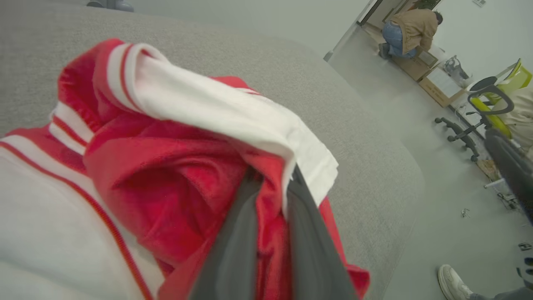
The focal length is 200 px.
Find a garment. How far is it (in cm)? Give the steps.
Position in the image: (417, 21)
Endpoints: (403, 34), (437, 25)
Size in the image = sqrt((437 - 403)**2 + (34 - 25)**2) = 35 px
True size ~ 40.9 cm
Distance from the camera = focal length * true size / size in the image = 200 * 40.9 / 35 = 233.7 cm
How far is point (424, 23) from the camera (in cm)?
229.3
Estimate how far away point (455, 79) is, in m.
2.684
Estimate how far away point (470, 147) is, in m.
2.143
